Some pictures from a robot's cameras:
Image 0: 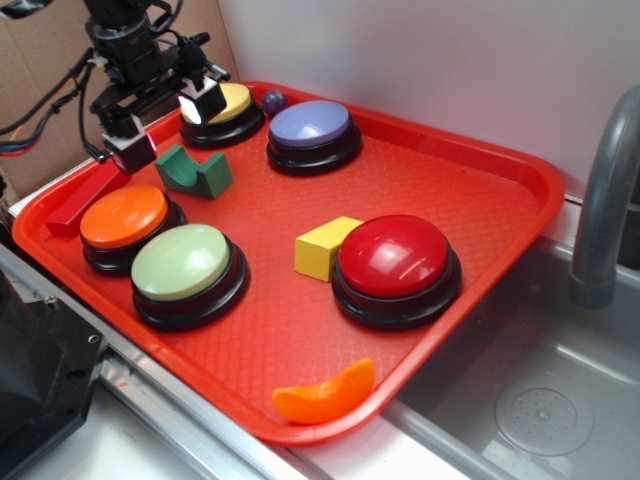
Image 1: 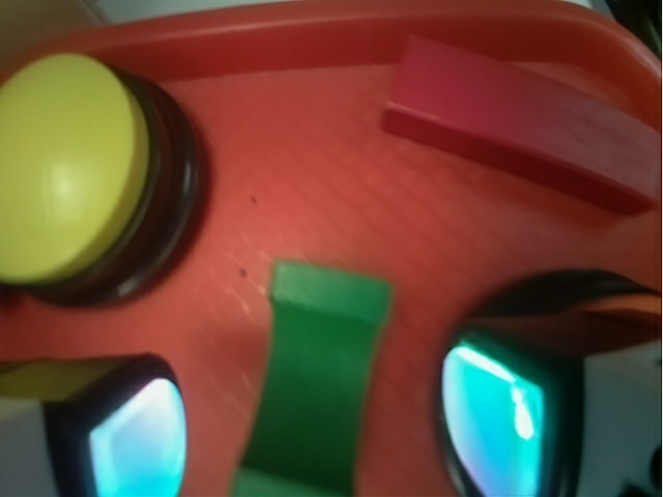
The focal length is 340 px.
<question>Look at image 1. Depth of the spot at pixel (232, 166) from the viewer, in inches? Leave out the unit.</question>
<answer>4.8</answer>
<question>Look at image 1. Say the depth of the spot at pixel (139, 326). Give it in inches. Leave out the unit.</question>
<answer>4.7</answer>
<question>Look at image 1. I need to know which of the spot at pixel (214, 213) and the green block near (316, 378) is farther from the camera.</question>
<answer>spot at pixel (214, 213)</answer>
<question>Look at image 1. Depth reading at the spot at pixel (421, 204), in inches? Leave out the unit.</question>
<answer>4.5</answer>
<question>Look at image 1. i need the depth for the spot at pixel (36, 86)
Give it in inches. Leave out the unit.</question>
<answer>3.9</answer>
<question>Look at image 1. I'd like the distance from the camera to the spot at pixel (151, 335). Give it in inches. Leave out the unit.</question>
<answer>4.6</answer>
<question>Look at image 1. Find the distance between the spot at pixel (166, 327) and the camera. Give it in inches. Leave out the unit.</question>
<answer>4.6</answer>
